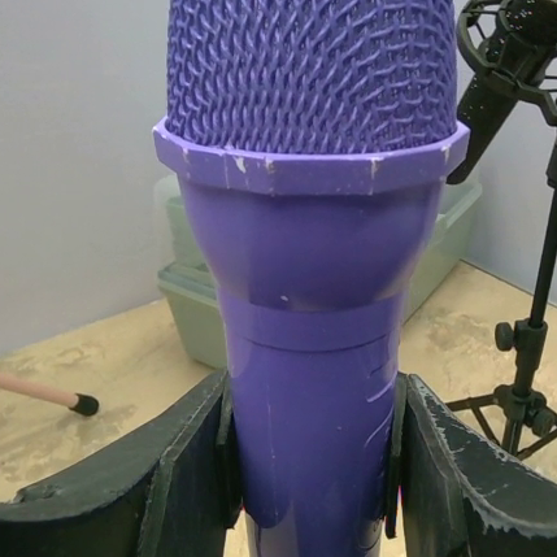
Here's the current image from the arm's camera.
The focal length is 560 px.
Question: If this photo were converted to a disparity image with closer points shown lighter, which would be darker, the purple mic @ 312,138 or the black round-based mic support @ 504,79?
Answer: the black round-based mic support

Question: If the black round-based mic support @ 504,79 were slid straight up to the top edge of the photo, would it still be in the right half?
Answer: yes

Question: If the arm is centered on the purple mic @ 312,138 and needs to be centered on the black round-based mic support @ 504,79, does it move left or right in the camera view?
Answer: right

